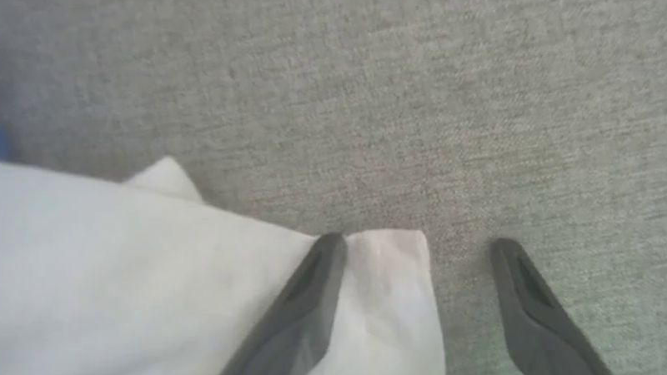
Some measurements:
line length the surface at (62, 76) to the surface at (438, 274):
11.3 cm
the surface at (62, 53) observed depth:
12.2 cm
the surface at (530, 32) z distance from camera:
9.7 cm
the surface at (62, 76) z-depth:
12.2 cm
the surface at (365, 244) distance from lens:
10.3 cm
